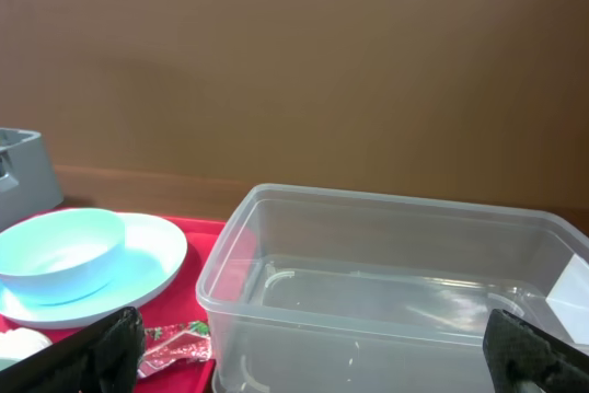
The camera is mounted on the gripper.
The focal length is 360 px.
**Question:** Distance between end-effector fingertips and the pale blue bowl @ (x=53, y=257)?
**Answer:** about 39.6 centimetres

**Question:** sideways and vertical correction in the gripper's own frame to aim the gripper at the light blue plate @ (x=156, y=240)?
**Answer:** 19.1 centimetres left, then 15.4 centimetres down

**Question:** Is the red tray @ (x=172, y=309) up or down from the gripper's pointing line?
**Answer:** down

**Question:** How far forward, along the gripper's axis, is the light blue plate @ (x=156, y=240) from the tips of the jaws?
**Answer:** about 28.9 centimetres

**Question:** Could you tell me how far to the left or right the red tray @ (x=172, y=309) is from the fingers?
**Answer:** 13.6 centimetres left

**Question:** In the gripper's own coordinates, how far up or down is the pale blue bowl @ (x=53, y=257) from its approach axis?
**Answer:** 14.6 centimetres down

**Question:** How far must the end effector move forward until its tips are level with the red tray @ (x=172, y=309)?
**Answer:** about 18.7 centimetres

